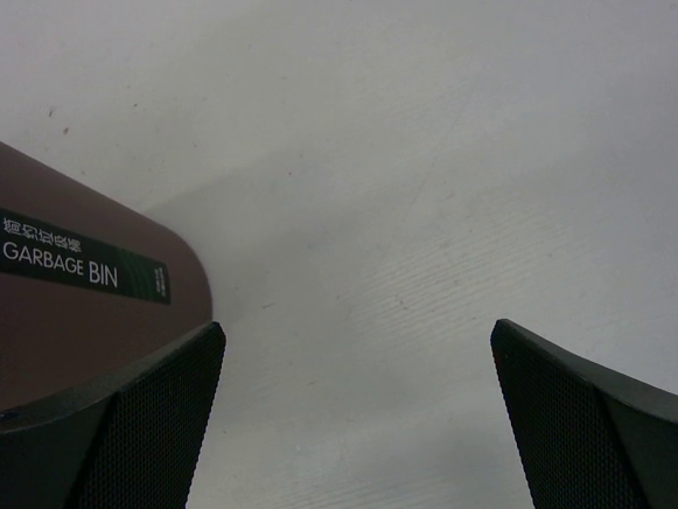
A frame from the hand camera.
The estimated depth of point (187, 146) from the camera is 379 mm.
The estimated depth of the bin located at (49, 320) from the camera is 196 mm.
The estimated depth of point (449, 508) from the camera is 276 mm.
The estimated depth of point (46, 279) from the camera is 197 mm.
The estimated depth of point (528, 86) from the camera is 314 mm.
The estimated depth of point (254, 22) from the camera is 386 mm.
